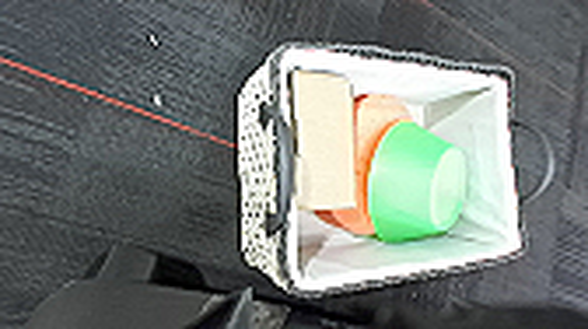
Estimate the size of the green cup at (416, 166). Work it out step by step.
Physical size ≈ 17.2 cm
Endpoints: (416, 124), (416, 236)
Size in the image = 236 - 124 = 112 px
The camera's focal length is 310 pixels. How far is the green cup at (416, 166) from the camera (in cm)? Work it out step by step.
Depth = focal length × physical size / size in the image = 310 × 17.2 / 112 = 47.6 cm
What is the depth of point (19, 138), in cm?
39.7
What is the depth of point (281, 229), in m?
0.35
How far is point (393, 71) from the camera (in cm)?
42.5
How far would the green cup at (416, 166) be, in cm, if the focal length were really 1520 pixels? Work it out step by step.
Depth = focal length × physical size / size in the image = 1520 × 17.2 / 112 = 233.4 cm
